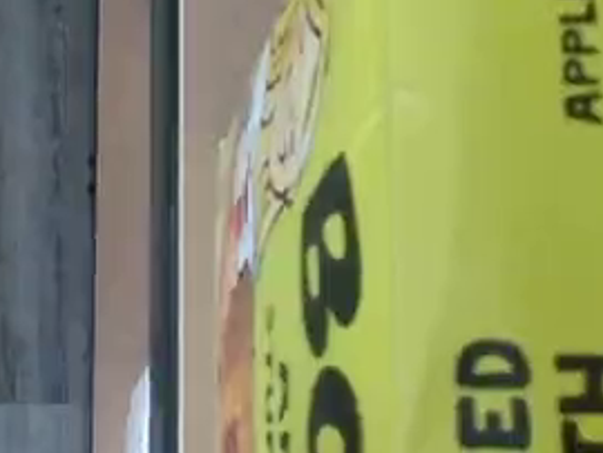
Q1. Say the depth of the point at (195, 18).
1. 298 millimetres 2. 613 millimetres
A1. 1

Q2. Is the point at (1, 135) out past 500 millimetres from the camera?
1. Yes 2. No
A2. 1

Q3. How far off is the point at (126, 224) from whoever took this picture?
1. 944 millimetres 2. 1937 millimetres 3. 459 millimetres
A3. 1

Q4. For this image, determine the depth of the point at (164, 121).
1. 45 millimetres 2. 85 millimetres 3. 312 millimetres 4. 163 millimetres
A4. 3

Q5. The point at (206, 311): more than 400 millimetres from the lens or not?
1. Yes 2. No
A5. 2

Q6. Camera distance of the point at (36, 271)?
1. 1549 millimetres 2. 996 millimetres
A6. 2

